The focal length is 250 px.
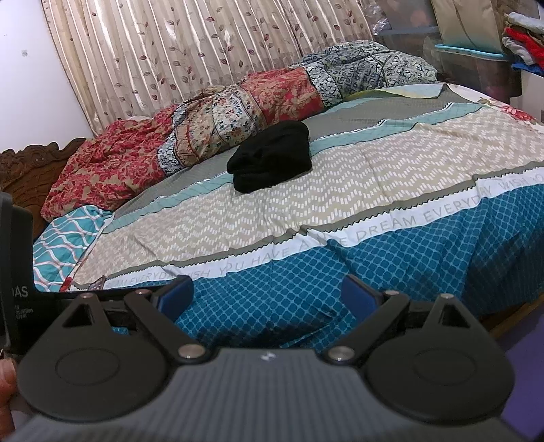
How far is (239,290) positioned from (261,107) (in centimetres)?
66.7

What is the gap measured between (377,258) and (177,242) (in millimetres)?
398

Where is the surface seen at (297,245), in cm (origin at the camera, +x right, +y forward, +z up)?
(4.5, 36.6, -4.0)

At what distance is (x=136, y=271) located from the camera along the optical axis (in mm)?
482

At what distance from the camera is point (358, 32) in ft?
3.755

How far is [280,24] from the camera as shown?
1129 millimetres

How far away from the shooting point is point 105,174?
3.127ft

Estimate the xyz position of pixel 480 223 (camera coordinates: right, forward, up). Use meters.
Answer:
(0.270, 0.235, -0.007)

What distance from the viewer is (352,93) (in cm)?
79.7

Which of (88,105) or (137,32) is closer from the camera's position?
(137,32)

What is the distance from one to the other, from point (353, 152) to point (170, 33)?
1324 millimetres

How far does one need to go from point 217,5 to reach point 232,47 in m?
0.295

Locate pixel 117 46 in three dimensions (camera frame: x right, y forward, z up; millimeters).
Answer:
(-924, 1104, 1063)

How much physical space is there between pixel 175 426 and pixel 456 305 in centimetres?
9.3

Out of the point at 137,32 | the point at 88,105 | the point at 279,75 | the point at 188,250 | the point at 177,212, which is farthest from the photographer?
the point at 88,105

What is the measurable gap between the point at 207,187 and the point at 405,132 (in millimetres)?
539

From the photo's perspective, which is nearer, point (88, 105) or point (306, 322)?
point (306, 322)

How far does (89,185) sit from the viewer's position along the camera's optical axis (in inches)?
35.86

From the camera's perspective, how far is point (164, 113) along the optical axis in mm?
1134

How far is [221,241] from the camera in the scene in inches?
18.32

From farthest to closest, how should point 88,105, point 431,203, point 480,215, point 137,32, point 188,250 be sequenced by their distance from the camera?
point 88,105 > point 137,32 > point 188,250 > point 431,203 > point 480,215

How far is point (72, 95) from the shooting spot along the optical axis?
117.6cm

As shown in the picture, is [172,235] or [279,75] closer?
[172,235]
